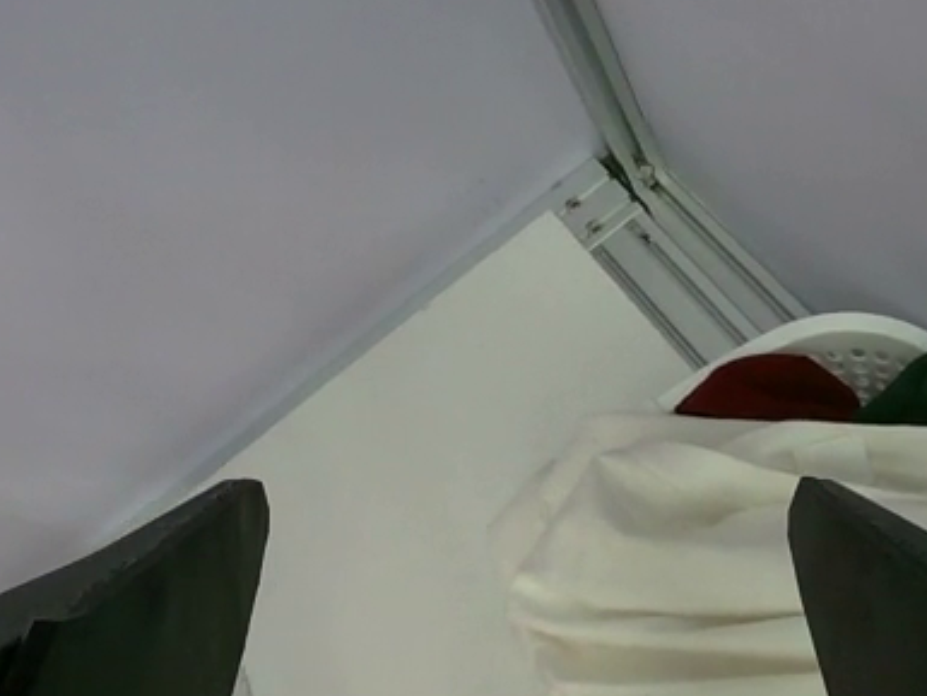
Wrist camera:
Operator: Is a 0.12 m forward movement of the gripper going to undershoot the white basket at (839, 338) with the fingertips?
Robot: yes
Operator: To get the white garment at (701, 540) onto the white basket at (839, 338), is the required image direction down or up?
Robot: up
Operator: As pictured, are the gripper fingers to the left or the right of the white basket at (839, 338)?
Robot: left
Operator: Would moving right or moving left take the gripper toward the white garment at (701, 540)?
Robot: right
